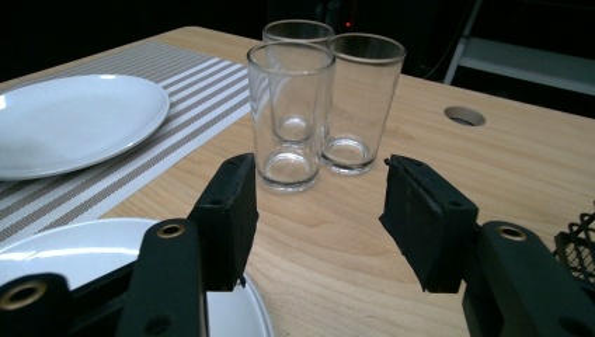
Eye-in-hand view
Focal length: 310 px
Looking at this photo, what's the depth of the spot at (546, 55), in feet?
4.6
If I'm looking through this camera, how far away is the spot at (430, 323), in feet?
0.6
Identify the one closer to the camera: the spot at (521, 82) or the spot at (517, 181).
spot at (517, 181)
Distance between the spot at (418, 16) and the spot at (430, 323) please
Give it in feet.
5.2
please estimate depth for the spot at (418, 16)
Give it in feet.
4.7
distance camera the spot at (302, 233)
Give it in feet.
0.8
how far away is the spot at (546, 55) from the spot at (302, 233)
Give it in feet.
5.7
